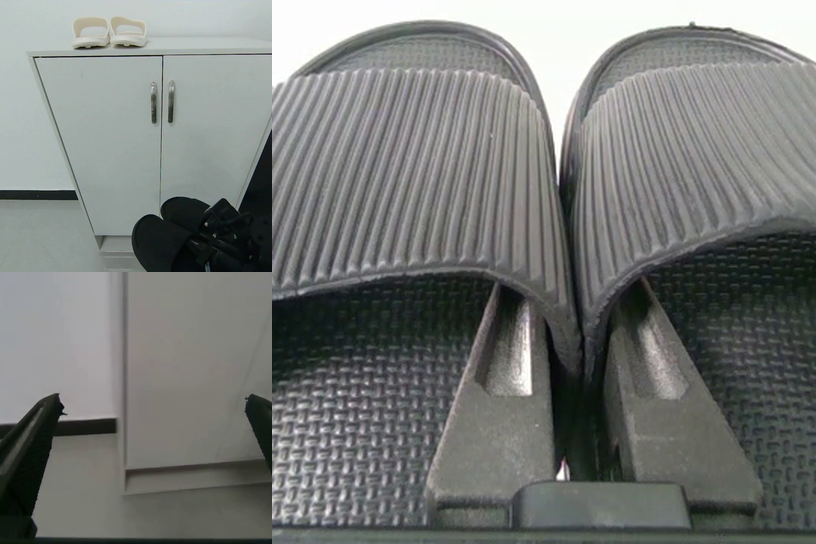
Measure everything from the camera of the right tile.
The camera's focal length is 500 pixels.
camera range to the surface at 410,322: 107 mm.
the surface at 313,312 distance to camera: 103 mm.
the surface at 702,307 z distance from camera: 108 mm.
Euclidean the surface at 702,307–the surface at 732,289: 8 mm.
